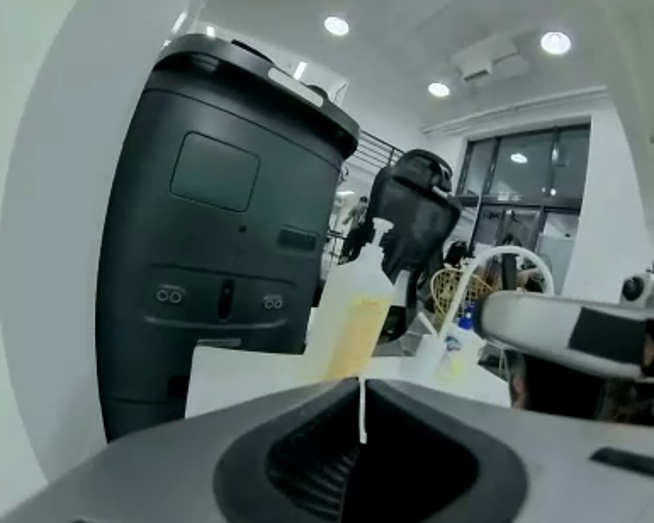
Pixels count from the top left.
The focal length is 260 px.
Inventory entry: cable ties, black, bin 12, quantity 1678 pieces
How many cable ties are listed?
The entry lists 1678 pieces.
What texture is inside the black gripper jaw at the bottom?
Ridged, with parallel ribs
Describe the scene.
A gripper's black jaws point toward a white surface holding a translucent pump bottle with yellow liquid. A large dark grey machine-like object stands on the left, with another black object behind the bottle. The room has white walls, round ceiling lights and dark-framed windows.
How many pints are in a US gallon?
8 pints
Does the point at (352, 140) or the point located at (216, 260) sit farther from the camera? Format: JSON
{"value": "point at (352, 140)"}
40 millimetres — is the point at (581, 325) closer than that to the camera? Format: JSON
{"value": false}
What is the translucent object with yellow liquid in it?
A pump bottle
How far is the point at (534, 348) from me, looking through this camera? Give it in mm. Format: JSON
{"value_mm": 86}
